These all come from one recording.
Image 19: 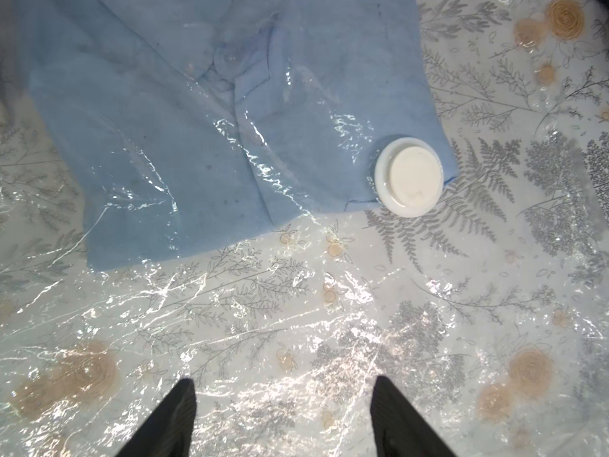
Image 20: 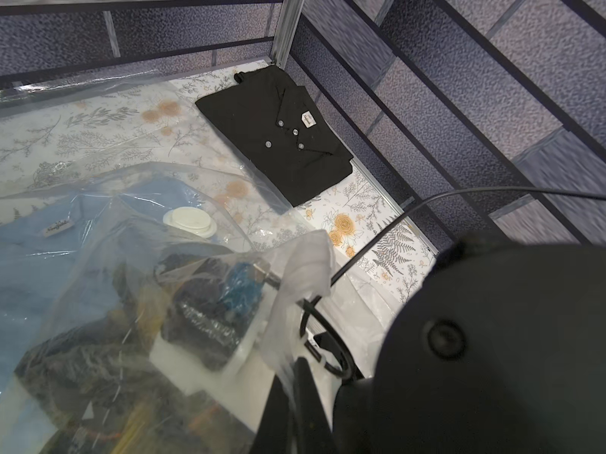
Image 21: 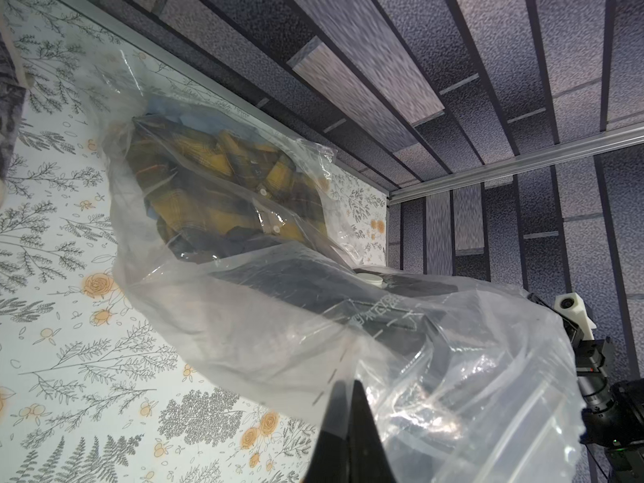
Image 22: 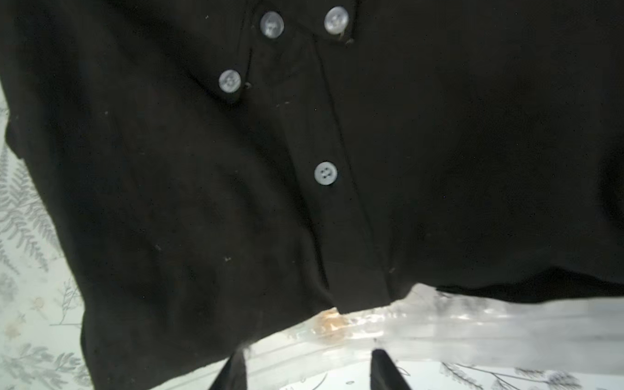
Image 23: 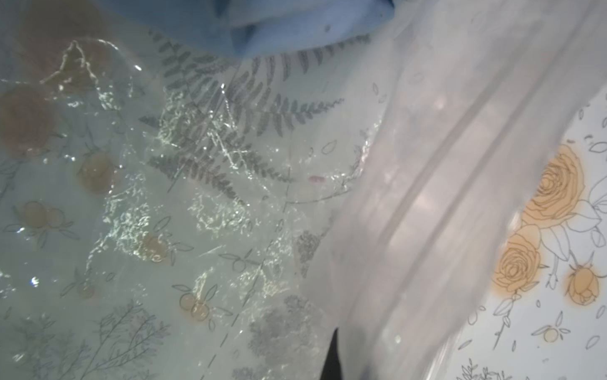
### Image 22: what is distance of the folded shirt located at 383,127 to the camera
14.5 cm

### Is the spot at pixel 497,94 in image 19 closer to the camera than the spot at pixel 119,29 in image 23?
no

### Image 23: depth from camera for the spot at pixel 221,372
15.9 cm

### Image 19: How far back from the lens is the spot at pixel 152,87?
21.7 cm

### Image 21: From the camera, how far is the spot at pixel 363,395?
8.4 cm

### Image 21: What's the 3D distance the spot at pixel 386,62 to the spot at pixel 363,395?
50.0 cm

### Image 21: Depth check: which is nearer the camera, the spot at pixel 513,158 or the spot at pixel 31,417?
the spot at pixel 31,417

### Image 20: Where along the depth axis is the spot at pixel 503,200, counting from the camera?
50.6 cm

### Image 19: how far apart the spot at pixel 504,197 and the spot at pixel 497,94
8.6 cm

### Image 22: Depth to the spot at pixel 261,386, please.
21.0 cm

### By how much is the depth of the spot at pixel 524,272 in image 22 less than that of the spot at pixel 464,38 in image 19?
12.5 cm

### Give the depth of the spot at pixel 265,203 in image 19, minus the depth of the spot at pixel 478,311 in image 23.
9.2 cm

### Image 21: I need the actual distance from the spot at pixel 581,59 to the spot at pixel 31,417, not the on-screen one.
87.9 cm

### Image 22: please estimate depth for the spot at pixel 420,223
14.9 cm

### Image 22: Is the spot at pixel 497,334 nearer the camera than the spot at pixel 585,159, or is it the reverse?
the spot at pixel 585,159

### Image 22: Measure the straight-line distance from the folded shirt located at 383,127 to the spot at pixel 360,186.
2.8 cm

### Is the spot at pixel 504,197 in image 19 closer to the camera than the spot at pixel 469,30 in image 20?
yes

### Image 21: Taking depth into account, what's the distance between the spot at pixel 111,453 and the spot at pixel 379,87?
65.4 cm

